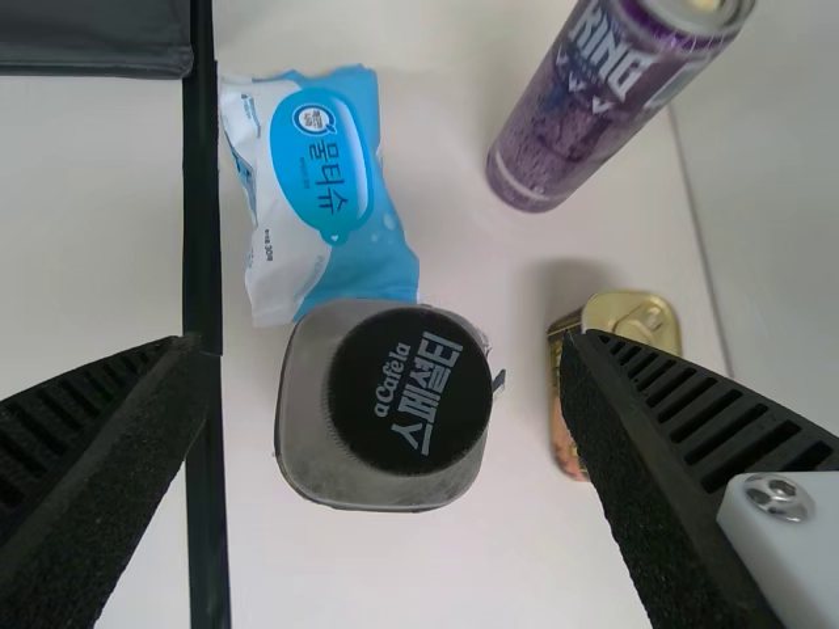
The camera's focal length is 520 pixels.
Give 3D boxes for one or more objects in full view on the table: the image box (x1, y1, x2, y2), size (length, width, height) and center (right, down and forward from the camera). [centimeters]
1. blue wet wipes pack: [220, 66, 418, 326], [12.3, 8.0, 5.8], [-5.3, -6.1, 26.8] cm

